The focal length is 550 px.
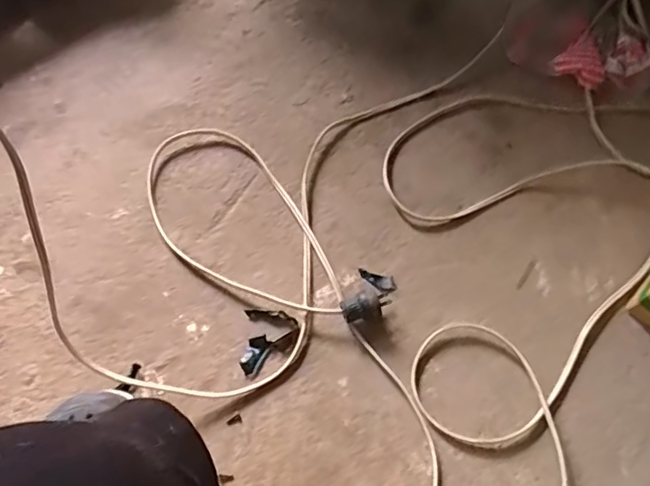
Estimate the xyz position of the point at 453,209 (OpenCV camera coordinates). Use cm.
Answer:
(15.9, -4.2, 68.6)

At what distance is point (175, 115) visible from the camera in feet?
2.53

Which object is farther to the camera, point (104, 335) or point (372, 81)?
point (372, 81)

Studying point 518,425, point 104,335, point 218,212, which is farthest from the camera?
point 218,212

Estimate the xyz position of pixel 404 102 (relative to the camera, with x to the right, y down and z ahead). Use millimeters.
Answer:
(107, -190, 746)

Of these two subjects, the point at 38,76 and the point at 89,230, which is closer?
the point at 89,230

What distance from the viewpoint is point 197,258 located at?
0.69 metres

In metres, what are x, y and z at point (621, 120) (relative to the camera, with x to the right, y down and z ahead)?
(0.380, -0.158, 0.712)

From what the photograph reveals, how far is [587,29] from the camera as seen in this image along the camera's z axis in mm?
746

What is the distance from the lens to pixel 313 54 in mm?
806

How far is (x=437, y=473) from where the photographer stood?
0.57 m

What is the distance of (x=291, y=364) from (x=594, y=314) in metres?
0.35

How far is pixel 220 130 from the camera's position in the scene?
0.76 m

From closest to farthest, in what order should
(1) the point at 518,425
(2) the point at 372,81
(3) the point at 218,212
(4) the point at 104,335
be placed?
(1) the point at 518,425, (4) the point at 104,335, (3) the point at 218,212, (2) the point at 372,81

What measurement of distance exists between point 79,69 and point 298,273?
1.501 ft

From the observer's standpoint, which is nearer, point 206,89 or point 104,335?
point 104,335

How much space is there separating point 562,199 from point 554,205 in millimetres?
14

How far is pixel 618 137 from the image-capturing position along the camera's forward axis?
707 mm

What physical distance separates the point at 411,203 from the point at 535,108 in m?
0.21

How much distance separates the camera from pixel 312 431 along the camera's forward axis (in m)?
0.60

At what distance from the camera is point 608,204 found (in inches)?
26.43

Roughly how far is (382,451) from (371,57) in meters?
0.54

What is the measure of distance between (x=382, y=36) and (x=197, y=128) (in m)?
0.31
